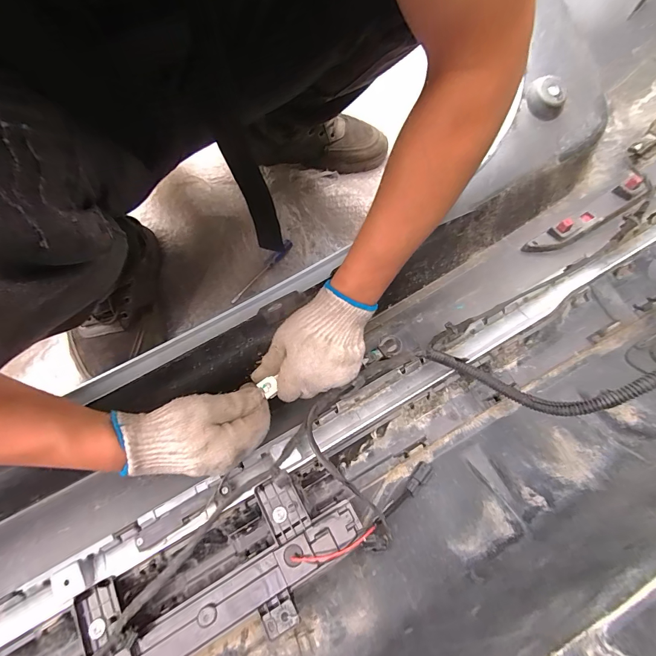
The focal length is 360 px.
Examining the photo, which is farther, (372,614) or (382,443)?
(382,443)

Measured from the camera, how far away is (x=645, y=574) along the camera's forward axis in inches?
6.96

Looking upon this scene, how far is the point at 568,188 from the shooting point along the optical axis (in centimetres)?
46.6

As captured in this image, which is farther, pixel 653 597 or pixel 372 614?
pixel 372 614

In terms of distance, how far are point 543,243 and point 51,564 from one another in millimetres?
659

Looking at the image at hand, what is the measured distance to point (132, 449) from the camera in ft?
0.964

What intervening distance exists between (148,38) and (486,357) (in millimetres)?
433

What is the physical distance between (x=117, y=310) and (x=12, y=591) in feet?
0.942

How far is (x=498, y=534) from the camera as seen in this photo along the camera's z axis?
0.325 m

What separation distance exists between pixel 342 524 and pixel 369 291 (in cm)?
22.5

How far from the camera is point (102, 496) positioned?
392 millimetres

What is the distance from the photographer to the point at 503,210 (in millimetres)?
447

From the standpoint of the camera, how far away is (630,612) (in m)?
0.170

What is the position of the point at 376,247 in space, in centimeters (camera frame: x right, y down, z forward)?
(4.4, -7.3, 32.3)

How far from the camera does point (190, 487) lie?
375 millimetres

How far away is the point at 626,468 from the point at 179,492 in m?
0.434

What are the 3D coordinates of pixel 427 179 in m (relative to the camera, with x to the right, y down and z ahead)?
(0.080, -0.119, 0.286)

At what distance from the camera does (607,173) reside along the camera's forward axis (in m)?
0.470

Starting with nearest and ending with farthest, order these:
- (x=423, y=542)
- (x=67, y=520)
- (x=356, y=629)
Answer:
(x=356, y=629), (x=423, y=542), (x=67, y=520)

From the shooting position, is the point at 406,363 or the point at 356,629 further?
the point at 406,363

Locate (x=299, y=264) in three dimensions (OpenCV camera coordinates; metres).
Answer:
(-0.041, -0.092, 0.513)

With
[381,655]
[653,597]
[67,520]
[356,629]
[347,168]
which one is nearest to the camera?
[653,597]

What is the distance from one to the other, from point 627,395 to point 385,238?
0.813 feet
